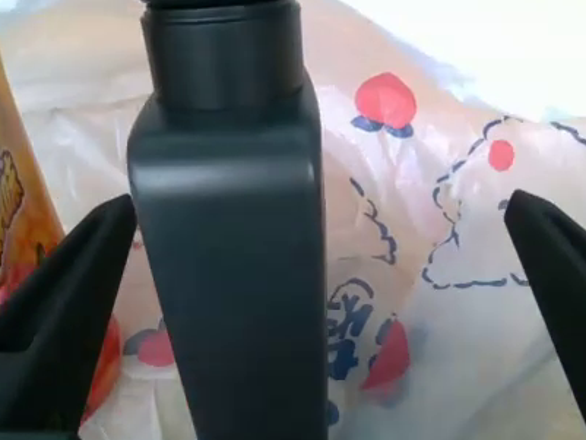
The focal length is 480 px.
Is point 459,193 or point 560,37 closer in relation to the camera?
point 459,193

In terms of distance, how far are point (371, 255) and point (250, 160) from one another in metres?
0.152

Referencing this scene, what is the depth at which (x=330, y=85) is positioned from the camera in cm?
19.1

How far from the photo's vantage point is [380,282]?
20.2 centimetres

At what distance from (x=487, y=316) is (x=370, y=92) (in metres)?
0.094

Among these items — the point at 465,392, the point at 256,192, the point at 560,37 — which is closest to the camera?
the point at 256,192

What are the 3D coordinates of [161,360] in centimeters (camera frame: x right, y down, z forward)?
(-4.8, 5.1, 17.4)

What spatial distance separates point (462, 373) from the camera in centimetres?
15.8

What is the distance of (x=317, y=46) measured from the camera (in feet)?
0.606

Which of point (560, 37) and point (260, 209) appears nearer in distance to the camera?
point (260, 209)

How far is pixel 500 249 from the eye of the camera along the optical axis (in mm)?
171

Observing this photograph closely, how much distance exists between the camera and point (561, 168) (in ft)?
0.515

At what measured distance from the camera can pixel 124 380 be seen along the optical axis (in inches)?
6.47

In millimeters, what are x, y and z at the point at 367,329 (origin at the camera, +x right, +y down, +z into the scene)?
(28, 41, 181)

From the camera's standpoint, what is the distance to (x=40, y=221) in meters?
0.129

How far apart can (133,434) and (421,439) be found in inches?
3.57
